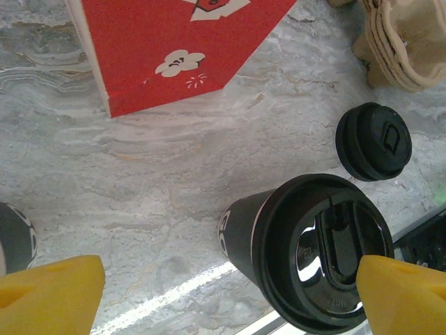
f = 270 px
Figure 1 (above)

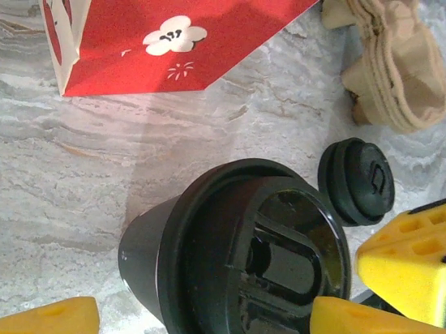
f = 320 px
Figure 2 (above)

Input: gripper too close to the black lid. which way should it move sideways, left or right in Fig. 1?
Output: left
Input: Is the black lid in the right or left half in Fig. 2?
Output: right
